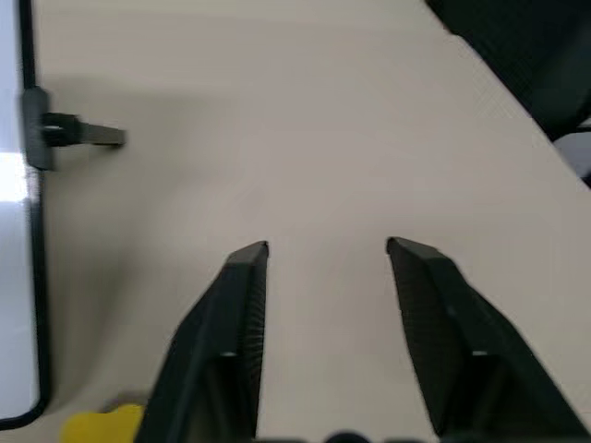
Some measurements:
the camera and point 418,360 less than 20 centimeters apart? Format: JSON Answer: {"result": true}
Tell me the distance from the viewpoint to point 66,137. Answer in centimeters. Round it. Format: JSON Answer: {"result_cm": 16}
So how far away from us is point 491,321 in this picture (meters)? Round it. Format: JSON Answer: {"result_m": 0.07}
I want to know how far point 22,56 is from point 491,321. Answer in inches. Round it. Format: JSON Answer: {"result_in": 8}
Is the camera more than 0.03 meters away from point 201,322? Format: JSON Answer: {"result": true}
